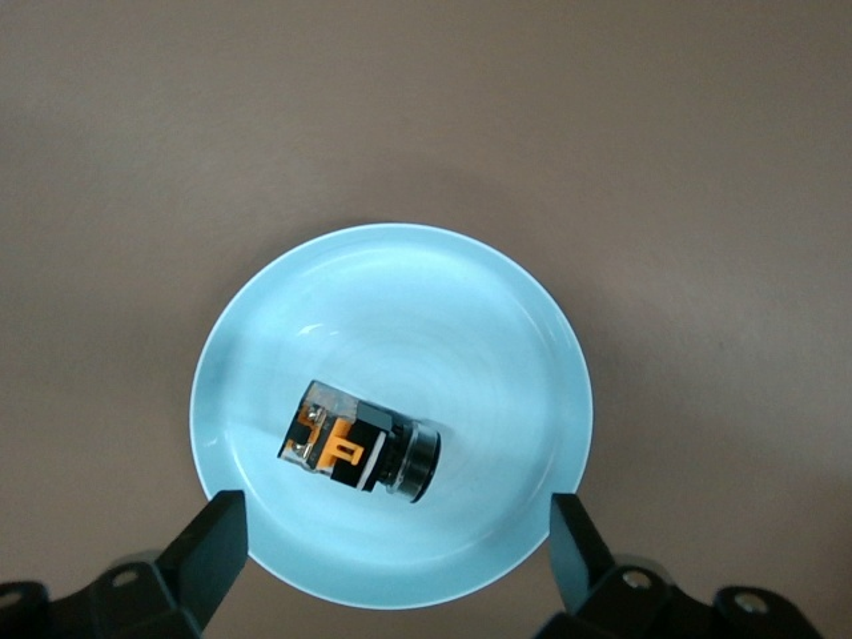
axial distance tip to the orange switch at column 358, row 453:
2 in.
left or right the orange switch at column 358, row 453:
Left.
